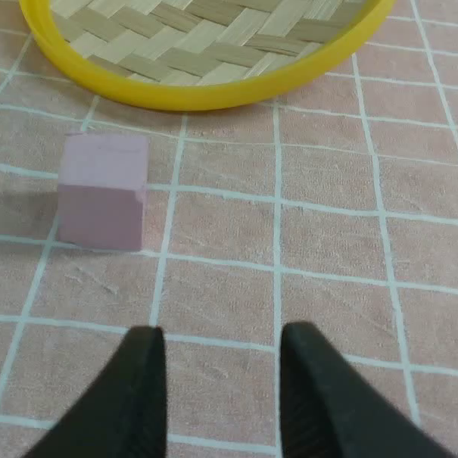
(1) Check which of the cube and the lid is farther from the camera.
(A) the cube (B) the lid
Solution: B
(2) Can you estimate how wide the cube actually is? Round it.
Solution: 0.03 m
(3) Longest side of the cube — how long?
(A) 0.08 m (B) 0.05 m (C) 0.13 m
Solution: B
